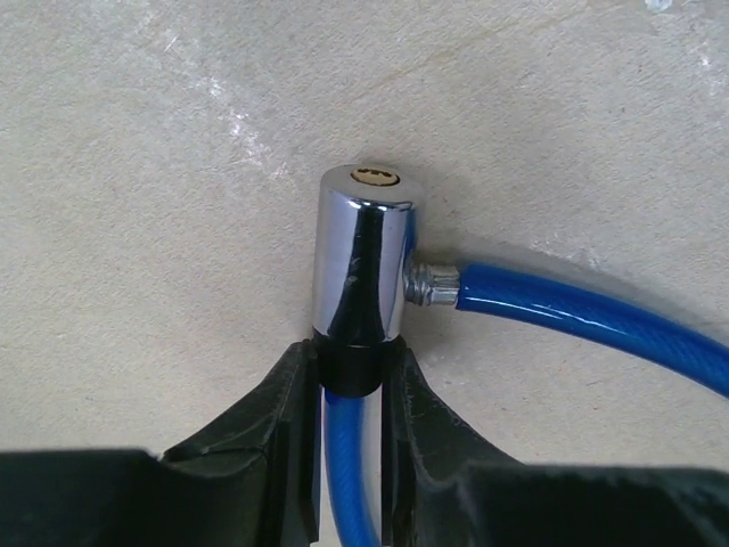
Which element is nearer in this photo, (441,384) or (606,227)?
(606,227)

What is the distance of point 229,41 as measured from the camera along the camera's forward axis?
0.397 feet

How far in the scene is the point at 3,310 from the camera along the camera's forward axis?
0.549 ft

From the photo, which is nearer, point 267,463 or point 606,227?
point 267,463

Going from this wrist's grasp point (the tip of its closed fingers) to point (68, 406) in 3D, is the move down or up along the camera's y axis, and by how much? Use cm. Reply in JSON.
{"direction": "down", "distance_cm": 2.3}

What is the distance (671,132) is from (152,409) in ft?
0.59

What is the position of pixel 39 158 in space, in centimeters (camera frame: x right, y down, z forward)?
(-9.3, -3.3, 14.2)

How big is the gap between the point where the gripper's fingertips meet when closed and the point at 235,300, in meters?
0.04

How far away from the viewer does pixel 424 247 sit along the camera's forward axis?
135 mm

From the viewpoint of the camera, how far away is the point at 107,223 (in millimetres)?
147

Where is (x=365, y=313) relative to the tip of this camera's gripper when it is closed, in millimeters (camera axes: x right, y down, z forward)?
(2, -16, -28)

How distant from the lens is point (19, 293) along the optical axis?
6.42 inches

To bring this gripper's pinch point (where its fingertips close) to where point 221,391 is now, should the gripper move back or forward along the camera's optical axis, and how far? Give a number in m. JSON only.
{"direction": "forward", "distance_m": 0.019}

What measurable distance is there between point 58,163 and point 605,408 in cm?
17.7

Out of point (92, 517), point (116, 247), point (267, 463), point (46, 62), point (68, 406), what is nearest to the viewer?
point (92, 517)

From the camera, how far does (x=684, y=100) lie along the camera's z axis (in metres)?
0.11

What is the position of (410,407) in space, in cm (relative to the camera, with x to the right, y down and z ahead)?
(0.9, 2.6, 9.3)

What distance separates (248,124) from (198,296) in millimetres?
56

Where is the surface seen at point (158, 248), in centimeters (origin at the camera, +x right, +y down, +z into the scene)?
(-6.1, -0.7, 14.8)

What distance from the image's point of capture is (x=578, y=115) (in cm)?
11.5

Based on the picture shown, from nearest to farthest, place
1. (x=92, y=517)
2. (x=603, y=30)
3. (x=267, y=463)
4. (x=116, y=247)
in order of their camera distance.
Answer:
(x=92, y=517) < (x=267, y=463) < (x=603, y=30) < (x=116, y=247)

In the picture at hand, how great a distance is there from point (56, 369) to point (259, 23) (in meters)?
0.14

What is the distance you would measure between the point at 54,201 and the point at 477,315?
12.9 cm

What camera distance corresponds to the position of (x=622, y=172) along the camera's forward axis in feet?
0.39

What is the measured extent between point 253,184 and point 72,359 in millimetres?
96

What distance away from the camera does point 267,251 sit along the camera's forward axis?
0.14 m
